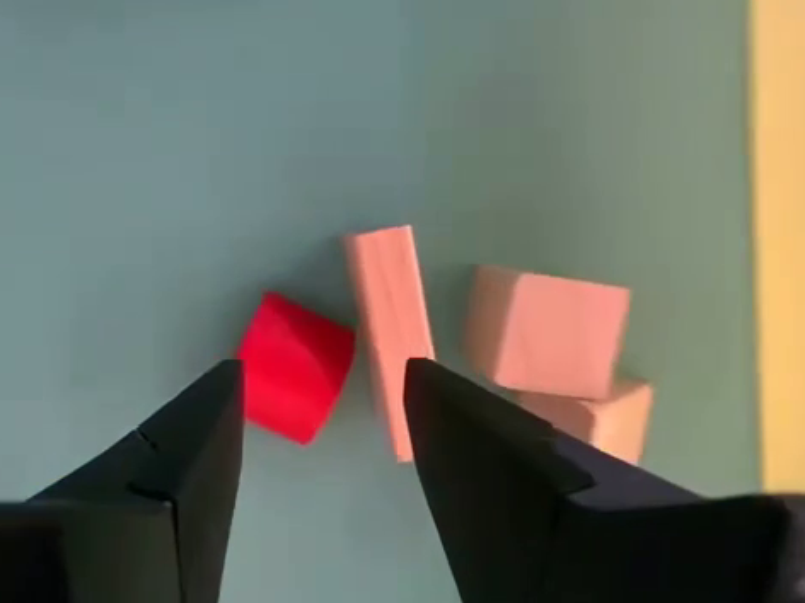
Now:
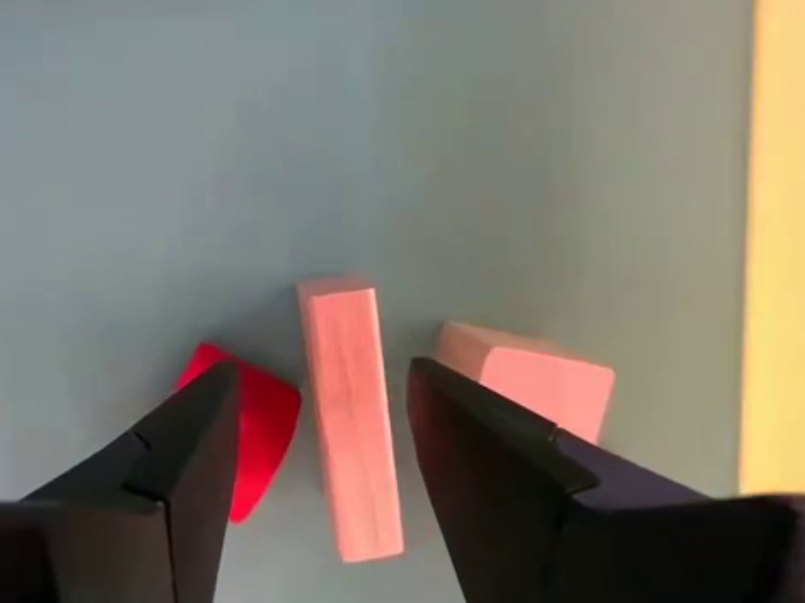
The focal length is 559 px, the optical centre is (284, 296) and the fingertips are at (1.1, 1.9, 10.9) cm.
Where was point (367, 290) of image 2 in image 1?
[406, 235]
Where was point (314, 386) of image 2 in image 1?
[364, 321]
